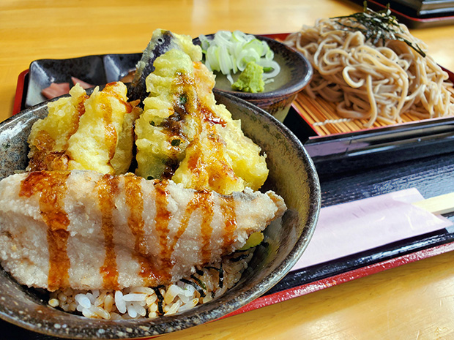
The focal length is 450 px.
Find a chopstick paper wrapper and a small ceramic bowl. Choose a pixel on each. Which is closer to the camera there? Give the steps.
Chopstick paper wrapper: pixel (368, 225), depth ≈ 27.5 cm
Small ceramic bowl: pixel (280, 82), depth ≈ 35.5 cm
Compare the depths: 27.5 < 35.5
Closer: chopstick paper wrapper
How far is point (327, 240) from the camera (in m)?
0.262
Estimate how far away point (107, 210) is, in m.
0.174
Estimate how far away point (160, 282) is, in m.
0.185
